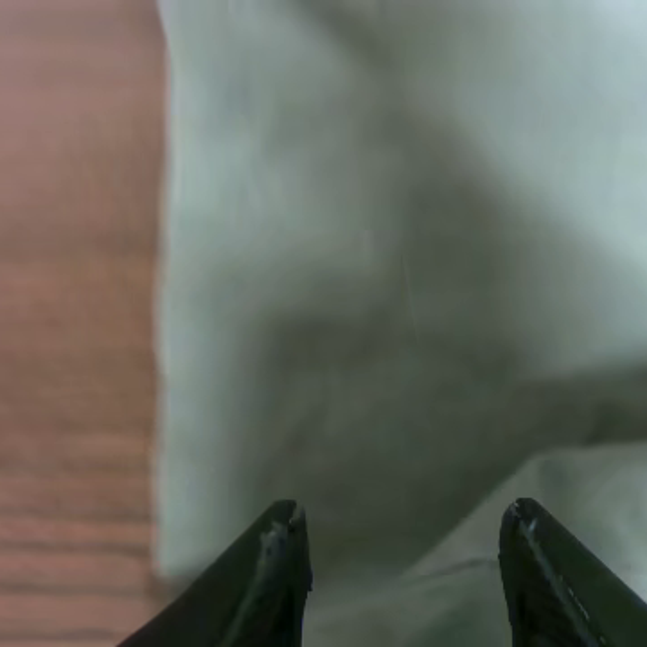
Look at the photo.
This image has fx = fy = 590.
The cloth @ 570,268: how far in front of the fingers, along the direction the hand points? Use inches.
2.8 in
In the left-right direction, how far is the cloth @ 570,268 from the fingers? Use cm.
4.3 cm to the right
